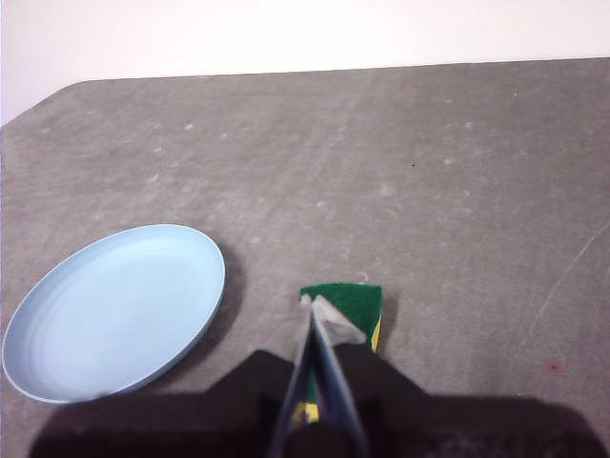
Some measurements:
[request] depth from camera for the sponge at (348, 306)
I need it in mm. A rough figure will do.
[reply] 330 mm.
[request] Check if the spot at pixel (576, 233) is closer to camera than the spot at pixel (15, 139). True or false?
[reply] True.
[request] Measure the straight-line distance from the sponge at (348, 306) to the spot at pixel (242, 96). I need it in mm. A rough figure will do.
[reply] 522 mm.
[request] Compute the depth of the spot at pixel (97, 175) in camera coordinates. I need it in mm. A rough figure will do.
[reply] 622 mm.
[request] I'm checking: the spot at pixel (530, 239) further than 170 mm from the camera? True or false?
[reply] True.
[request] depth of the spot at pixel (242, 96)
I need it in mm. A rough figure will do.
[reply] 741 mm.
[request] How far does the spot at pixel (172, 16) lie from the point of view of this shot? I need it in mm. A rough figure will do.
[reply] 787 mm.
[request] How far back from the lens is the spot at pixel (208, 297)? I need it in mm. A rough figure will do.
[reply] 399 mm.
